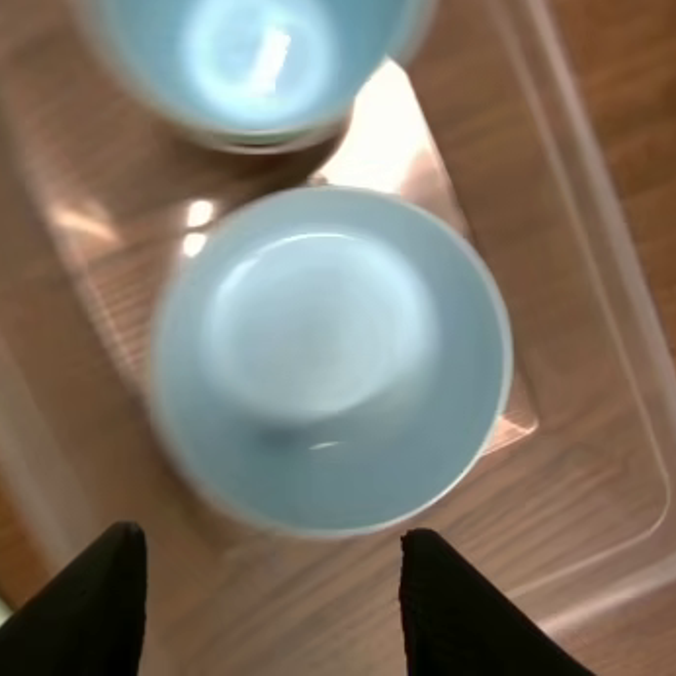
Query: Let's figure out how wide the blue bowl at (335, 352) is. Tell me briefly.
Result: Around 4.8in, I'd say.
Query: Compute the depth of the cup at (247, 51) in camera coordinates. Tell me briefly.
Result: I'd say 8.5in.
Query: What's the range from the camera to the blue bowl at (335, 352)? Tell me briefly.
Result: About 9.9in from the camera.
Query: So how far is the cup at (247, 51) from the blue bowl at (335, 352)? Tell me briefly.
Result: Around 4.5in.
